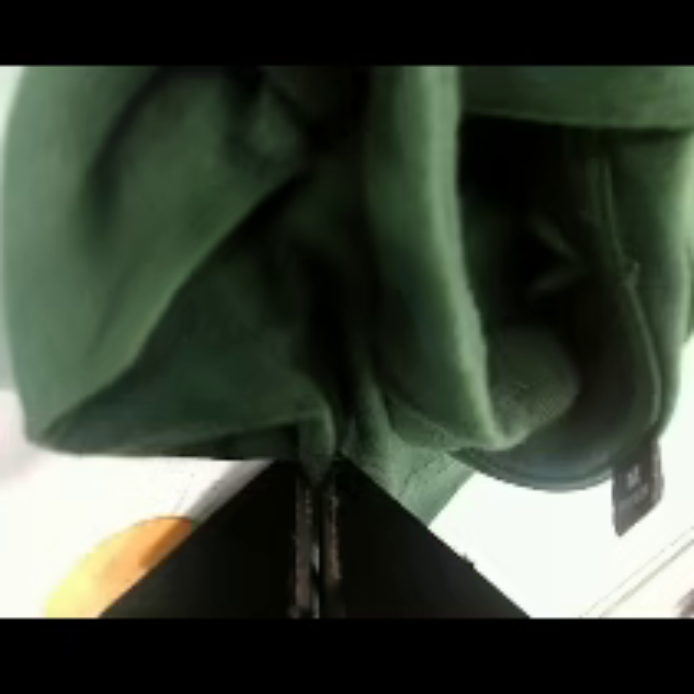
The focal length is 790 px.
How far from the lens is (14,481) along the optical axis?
0.417ft

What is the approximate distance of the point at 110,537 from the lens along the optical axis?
0.147 metres

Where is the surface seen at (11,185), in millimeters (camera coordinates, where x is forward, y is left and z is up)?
(103, 44, 21)

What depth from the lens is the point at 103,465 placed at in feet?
0.449

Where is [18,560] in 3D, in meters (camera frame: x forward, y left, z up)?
(0.136, 0.057, -0.037)

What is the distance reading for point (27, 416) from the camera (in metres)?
0.122

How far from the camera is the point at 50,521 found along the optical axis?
0.136 meters

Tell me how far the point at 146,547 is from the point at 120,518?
0.038ft

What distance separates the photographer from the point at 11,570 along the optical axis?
0.445 ft

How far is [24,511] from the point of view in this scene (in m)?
0.131

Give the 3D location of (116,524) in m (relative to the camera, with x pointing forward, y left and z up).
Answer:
(0.147, 0.043, -0.033)

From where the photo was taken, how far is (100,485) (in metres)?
0.139

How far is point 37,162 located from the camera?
4.01 inches
